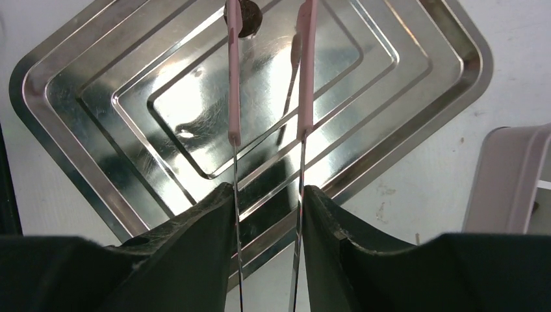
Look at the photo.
viewer distance to the spot at x=379, y=93: 247 mm
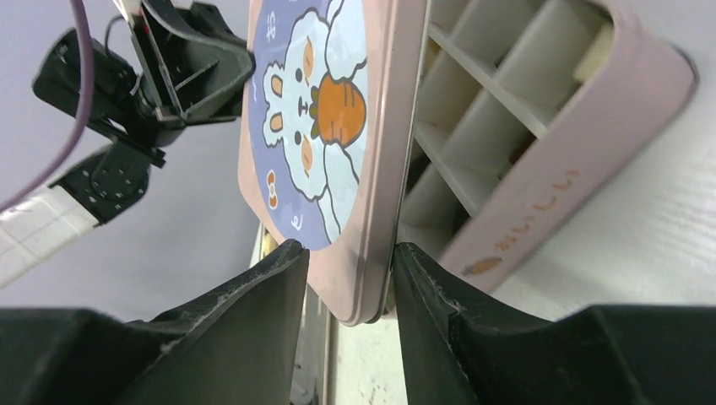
viewer distance to the spot at x=577, y=197: 165 mm
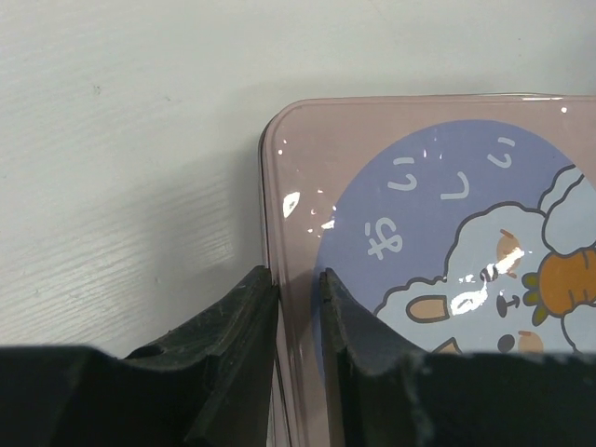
viewer distance to the spot at x=251, y=283: 122 mm
